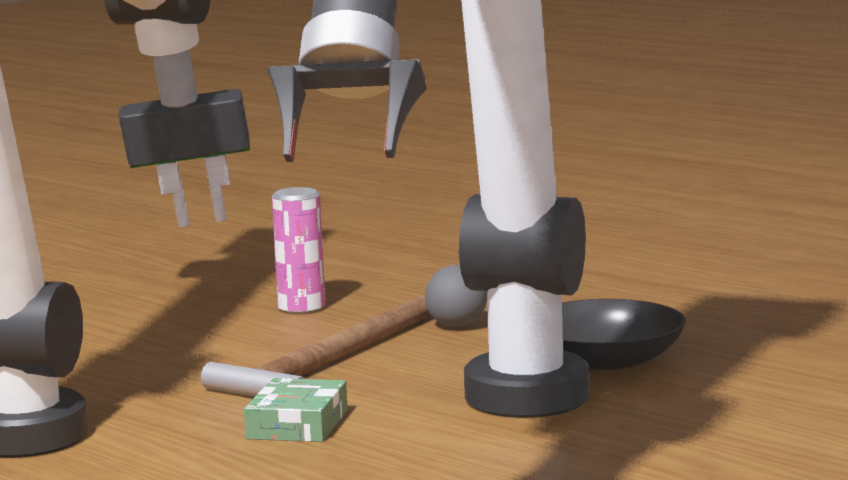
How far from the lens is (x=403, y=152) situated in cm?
314.9

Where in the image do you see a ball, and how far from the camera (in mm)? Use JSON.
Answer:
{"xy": [453, 299], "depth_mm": 2143}

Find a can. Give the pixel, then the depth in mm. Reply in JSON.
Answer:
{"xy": [298, 250], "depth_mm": 2235}

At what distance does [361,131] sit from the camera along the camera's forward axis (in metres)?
3.338

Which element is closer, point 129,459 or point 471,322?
point 129,459

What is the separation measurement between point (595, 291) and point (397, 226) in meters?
0.427

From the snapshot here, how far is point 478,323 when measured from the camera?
86.37 inches

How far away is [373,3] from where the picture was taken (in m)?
1.463

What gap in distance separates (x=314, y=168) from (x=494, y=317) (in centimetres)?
119.3

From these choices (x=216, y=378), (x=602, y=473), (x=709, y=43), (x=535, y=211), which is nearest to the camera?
(x=602, y=473)

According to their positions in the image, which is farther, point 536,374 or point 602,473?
point 536,374

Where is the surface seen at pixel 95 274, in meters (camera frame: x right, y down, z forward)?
(-0.397, 0.042, 2.466)

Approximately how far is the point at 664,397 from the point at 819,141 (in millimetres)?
1285

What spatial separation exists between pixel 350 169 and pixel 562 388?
120.6cm

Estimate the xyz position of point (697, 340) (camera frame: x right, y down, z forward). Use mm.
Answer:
(282, 103, 2101)

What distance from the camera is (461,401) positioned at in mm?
1933

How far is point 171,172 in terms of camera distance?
2.288 m

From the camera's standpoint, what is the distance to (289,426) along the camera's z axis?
1.835 m

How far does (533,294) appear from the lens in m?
1.873
